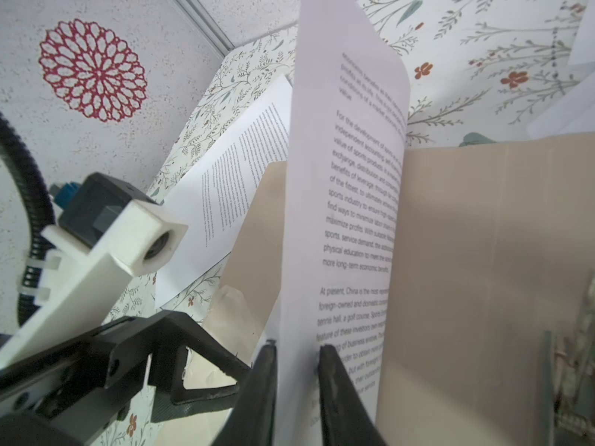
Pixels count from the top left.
In this image, the depth of pixel (176, 62) is roughly 59.2cm.
As the crow flies, pixel (371, 73) to pixel (341, 141) is 4.5cm.
The camera sees pixel (221, 352) at a depth of 17.8cm.
Looking at pixel (341, 141) and pixel (427, 121), the one further back is pixel (427, 121).
Relative to the camera, pixel (212, 357) sits at a depth of 17.7cm.
The vector from pixel (176, 62) to pixel (212, 357) has a length of 65.4cm.
